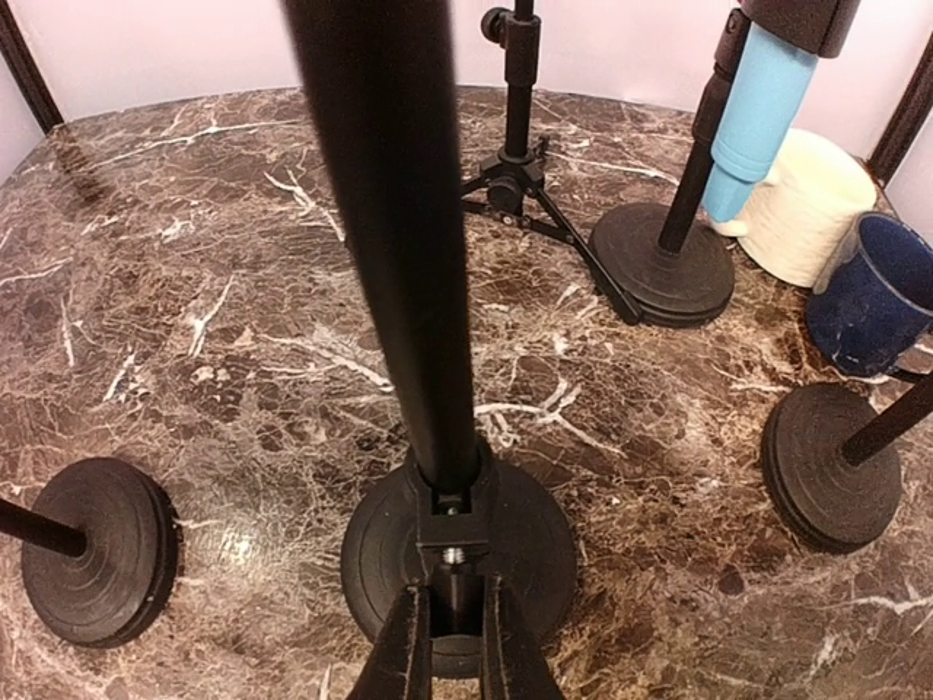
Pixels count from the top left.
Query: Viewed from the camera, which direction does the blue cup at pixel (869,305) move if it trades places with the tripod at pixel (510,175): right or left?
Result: left
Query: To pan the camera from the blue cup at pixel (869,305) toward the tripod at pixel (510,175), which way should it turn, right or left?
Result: left
